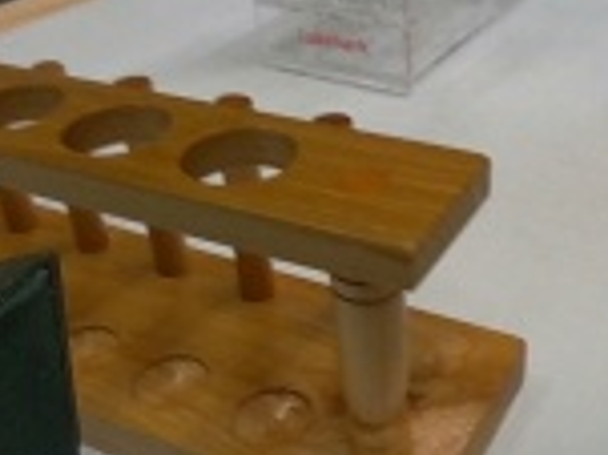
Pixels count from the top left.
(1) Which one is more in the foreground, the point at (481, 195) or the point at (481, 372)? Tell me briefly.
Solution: The point at (481, 195).
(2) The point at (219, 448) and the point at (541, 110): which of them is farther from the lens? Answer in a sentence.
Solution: I'd go with the point at (541, 110).
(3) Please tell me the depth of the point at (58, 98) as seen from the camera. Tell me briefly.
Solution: Estimated at 20.5 centimetres.
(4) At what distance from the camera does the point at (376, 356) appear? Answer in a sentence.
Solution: It's about 17.2 centimetres away.
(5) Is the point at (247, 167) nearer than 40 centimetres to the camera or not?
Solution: yes
